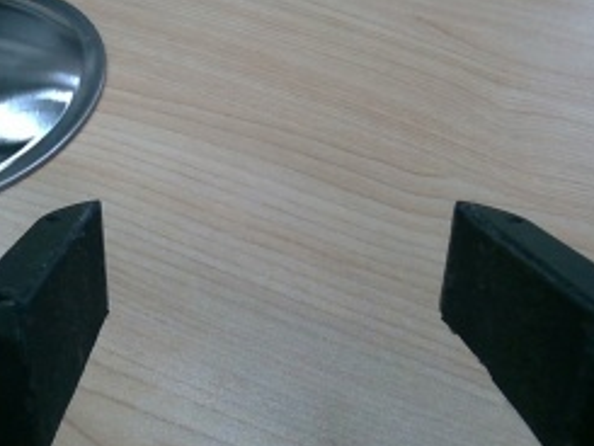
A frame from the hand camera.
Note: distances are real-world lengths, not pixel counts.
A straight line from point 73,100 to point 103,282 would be 5.4 in long.
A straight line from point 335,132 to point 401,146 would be 1.0 in long.
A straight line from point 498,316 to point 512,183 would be 5.3 in long.
